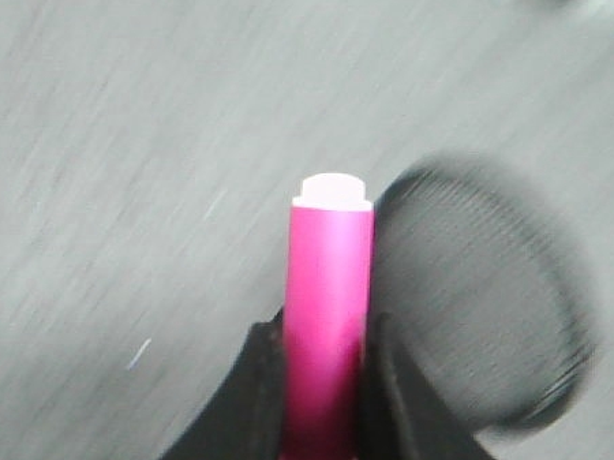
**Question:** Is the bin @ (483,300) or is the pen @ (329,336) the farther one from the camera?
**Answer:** the bin

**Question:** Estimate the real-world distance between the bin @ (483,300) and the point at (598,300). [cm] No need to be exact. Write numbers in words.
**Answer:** nineteen centimetres

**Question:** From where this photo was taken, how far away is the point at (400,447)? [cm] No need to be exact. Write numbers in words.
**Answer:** eight centimetres

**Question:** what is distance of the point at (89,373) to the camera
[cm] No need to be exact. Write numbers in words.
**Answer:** twenty-five centimetres

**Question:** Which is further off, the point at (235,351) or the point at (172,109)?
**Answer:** the point at (172,109)

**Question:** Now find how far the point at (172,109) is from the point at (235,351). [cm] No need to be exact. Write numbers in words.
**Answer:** twelve centimetres

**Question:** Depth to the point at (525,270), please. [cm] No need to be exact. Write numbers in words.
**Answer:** twenty-five centimetres

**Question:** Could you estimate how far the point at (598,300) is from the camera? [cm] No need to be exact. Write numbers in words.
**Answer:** forty centimetres

